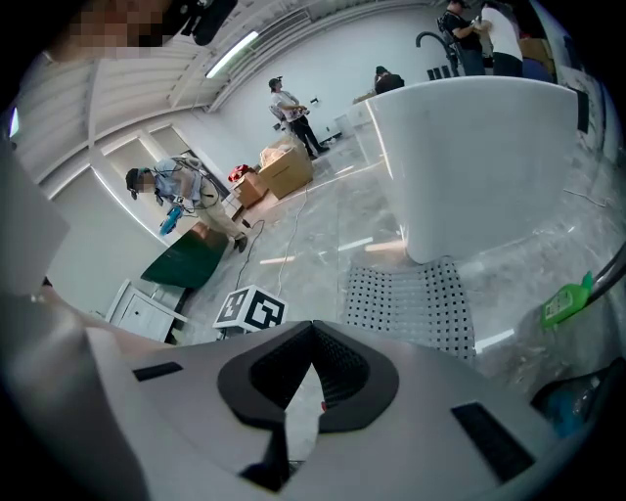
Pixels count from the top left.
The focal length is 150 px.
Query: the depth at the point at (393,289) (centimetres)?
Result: 51.7 cm.
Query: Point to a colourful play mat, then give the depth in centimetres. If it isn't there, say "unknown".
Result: unknown
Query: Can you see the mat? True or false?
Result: True.
